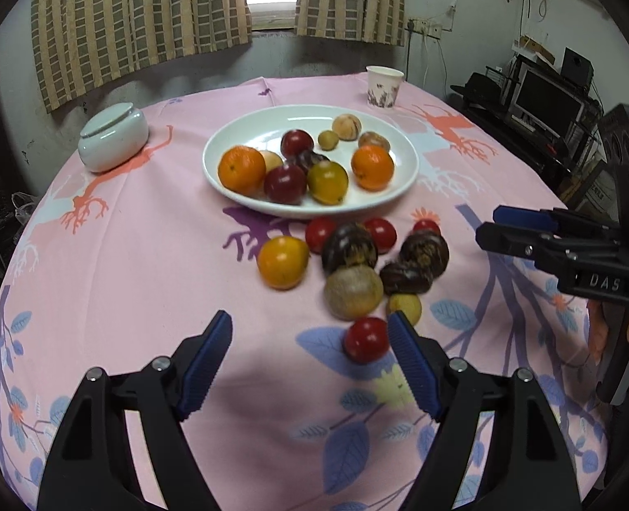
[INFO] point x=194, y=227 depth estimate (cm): 23
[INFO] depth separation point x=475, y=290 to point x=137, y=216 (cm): 3
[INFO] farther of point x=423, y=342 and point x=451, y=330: point x=451, y=330
